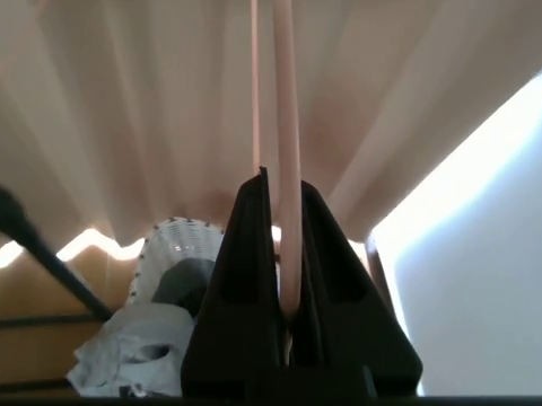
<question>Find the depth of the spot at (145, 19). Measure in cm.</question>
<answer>49.9</answer>
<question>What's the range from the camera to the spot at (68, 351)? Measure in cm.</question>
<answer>88.6</answer>
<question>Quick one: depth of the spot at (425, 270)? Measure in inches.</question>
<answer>36.8</answer>
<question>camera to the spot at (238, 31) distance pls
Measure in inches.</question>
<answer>21.8</answer>
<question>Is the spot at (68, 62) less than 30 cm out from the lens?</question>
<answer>no</answer>
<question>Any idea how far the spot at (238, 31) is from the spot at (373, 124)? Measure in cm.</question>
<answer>40.2</answer>
